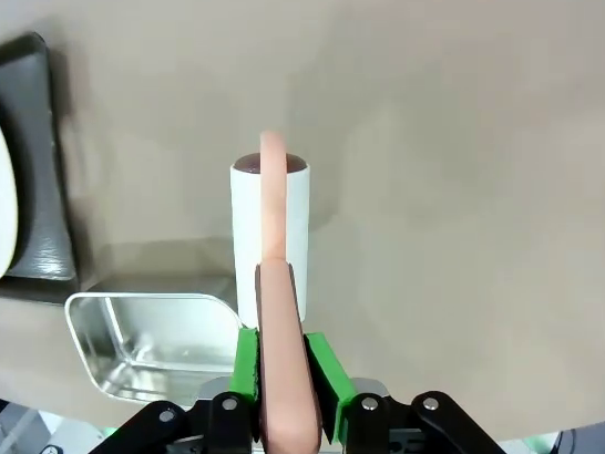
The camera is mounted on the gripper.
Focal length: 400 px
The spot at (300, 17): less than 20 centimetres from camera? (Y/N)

N.

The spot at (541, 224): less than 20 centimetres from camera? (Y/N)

N.

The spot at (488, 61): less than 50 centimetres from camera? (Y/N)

Y.

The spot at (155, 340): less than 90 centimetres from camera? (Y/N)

Y.

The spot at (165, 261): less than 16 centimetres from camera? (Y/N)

N.

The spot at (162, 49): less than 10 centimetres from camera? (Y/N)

N.

